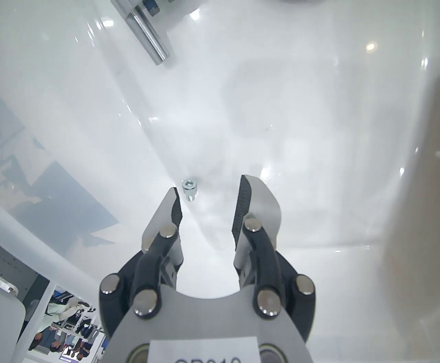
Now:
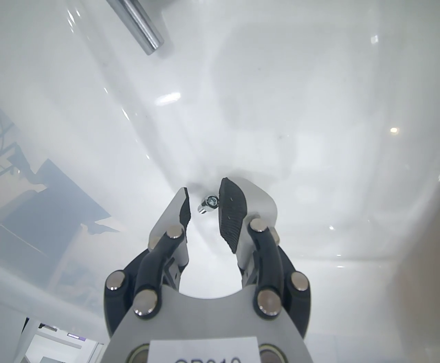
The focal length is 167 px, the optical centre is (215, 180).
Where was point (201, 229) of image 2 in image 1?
[201, 225]
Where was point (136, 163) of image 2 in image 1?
[141, 161]
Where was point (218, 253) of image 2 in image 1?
[217, 248]
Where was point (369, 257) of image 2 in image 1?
[356, 240]
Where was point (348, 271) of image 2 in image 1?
[339, 256]
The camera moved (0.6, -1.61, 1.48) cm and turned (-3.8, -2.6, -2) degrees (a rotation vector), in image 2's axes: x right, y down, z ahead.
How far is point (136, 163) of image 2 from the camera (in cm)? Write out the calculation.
In image 1: (141, 161)
Lens distortion: small
With the camera's turn undone = (141, 161) rotated by (3.8, 2.6, 2) degrees = (150, 148)
Disparity in y = 148 - 163 = -15 px
Pixels from centre = 148 - 180 = -32 px
Depth = (focal length * move down - pixels from centre * move ahead) / disparity = (167 * (-1.61) - (-32) * 1.48) / (-15) = (-268.87 - (-47.36)) / (-15) = -221.51 / (-15) = 14.8 cm
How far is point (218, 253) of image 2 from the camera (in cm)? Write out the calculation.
In image 1: (217, 248)
Lens distortion: small
With the camera's turn undone = (217, 248) rotated by (3.8, 2.6, 2) degrees = (222, 236)
Disparity in y = 236 - 253 = -17 px
Pixels from centre = 236 - 180 = 56 px
Depth = (focal length * move down - pixels from centre * move ahead) / disparity = (167 * (-1.61) - 56 * 1.48) / (-17) = (-268.87 - 82.88) / (-17) = -351.75 / (-17) = 20.7 cm
